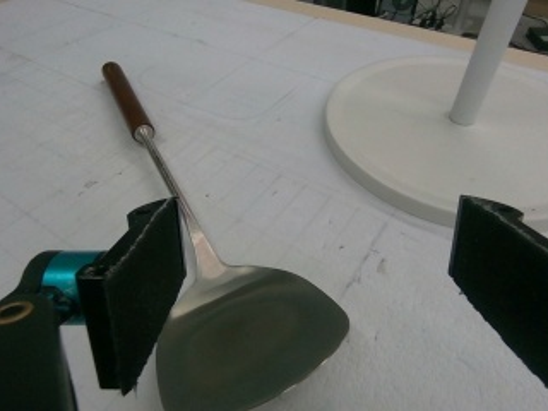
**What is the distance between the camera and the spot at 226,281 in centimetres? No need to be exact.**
About 20 cm

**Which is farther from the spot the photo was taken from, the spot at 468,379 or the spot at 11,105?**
The spot at 11,105

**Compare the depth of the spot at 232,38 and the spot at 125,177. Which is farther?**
The spot at 232,38

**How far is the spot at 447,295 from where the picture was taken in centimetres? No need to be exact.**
About 19 cm

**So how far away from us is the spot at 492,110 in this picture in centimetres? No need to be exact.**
About 29 cm

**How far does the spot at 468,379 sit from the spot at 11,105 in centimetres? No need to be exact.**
About 40 cm

